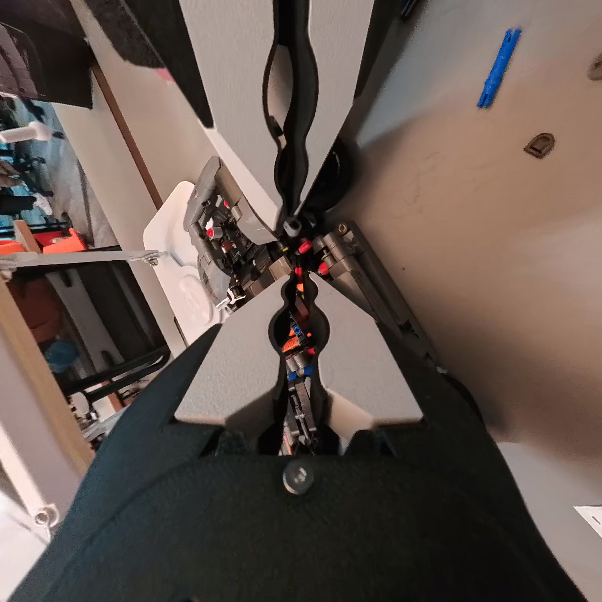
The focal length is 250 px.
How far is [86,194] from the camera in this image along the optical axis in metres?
2.35

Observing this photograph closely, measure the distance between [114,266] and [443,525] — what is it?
1.28 m

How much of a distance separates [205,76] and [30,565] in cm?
28.9

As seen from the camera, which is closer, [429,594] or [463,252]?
[429,594]

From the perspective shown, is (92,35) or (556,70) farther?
(92,35)

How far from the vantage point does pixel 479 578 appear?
0.04 meters

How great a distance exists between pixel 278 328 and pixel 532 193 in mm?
126

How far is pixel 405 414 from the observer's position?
6.4 cm

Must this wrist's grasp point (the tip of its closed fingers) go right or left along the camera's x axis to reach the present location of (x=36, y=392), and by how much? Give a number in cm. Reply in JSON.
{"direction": "left", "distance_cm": 17.2}

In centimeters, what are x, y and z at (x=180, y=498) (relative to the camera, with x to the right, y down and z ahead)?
(-2.2, 3.6, 4.6)

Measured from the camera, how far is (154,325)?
1.07m

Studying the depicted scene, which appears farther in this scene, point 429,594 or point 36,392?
point 36,392

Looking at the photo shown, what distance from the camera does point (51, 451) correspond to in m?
0.16

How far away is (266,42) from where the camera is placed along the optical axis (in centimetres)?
7.4

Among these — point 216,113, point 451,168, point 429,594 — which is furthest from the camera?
point 451,168

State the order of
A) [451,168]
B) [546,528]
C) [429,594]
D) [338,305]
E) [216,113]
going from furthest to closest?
1. [546,528]
2. [451,168]
3. [338,305]
4. [216,113]
5. [429,594]

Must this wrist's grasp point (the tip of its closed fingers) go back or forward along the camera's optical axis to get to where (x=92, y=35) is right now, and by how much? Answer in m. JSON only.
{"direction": "forward", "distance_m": 0.114}

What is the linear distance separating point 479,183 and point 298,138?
89 millimetres

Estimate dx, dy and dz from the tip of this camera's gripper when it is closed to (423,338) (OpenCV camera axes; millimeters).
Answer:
(75, 38, 3)

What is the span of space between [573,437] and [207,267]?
23.8 cm

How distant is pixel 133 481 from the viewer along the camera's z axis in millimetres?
52

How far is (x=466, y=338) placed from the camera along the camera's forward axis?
0.482 ft

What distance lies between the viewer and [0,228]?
3.06 meters

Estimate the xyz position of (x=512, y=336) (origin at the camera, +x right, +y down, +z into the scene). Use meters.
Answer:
(0.112, 0.019, 0.133)

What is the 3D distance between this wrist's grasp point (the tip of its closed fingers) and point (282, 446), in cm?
11.0

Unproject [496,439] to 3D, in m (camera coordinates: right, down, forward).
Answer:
(0.120, 0.085, 0.155)

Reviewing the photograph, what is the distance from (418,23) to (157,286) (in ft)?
1.27
